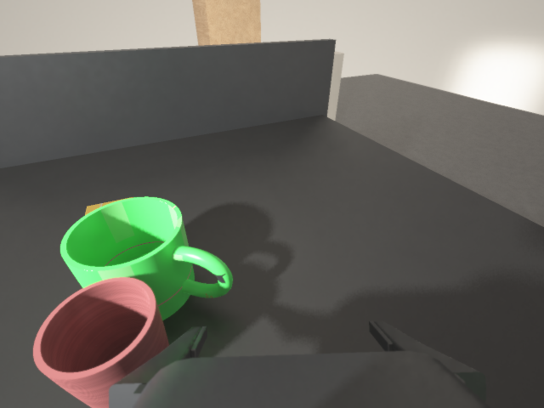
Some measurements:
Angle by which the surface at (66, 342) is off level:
87 degrees
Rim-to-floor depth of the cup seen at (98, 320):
6.0 cm
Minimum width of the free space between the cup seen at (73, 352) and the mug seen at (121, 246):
0.6 cm
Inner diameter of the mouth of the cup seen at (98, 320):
4.8 cm
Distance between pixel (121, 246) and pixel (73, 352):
9.6 cm
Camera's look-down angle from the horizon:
36 degrees
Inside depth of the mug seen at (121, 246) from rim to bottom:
5.8 cm
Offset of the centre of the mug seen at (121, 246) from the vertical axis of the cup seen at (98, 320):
7.0 cm
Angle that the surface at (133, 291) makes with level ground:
88 degrees
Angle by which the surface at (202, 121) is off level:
90 degrees
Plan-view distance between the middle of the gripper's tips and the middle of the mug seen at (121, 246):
12.6 cm
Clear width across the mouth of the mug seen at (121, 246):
7.0 cm
